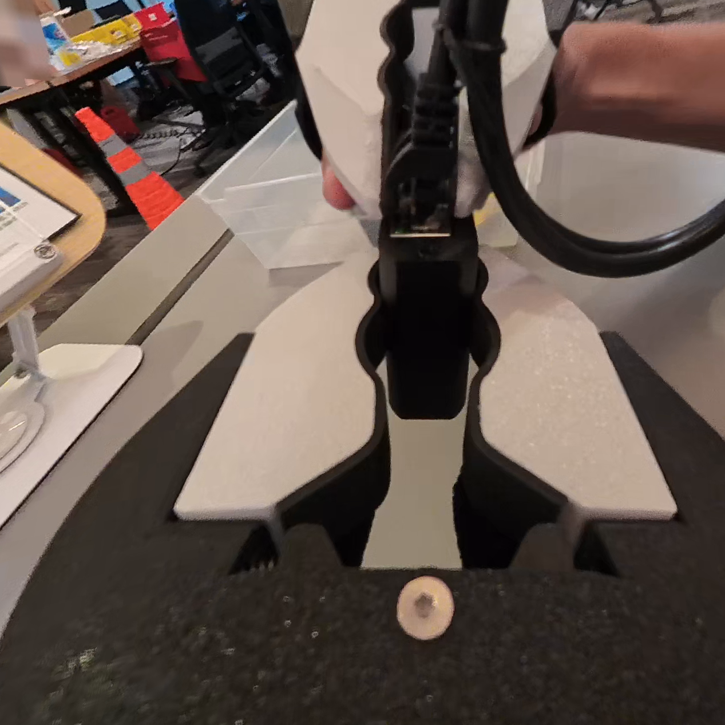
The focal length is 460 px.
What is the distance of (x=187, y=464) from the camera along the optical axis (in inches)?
3.01

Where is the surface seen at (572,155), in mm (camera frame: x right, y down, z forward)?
(217, -214, 416)

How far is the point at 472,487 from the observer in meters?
0.079

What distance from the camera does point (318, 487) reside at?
2.78 inches

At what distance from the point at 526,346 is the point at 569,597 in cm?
4.6

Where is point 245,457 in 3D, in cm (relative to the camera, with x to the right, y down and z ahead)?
(-1.6, 1.3, 7.6)

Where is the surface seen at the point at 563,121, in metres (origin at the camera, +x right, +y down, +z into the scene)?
(0.125, -0.150, 0.249)

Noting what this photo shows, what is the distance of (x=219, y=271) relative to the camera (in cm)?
53.6

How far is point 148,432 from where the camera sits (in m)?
0.082

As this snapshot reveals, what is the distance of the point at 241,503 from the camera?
70 millimetres

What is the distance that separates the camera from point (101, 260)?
2566 mm

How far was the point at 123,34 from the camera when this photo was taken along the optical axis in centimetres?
265.4

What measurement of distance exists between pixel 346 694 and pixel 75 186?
1.507ft

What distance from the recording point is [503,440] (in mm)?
72
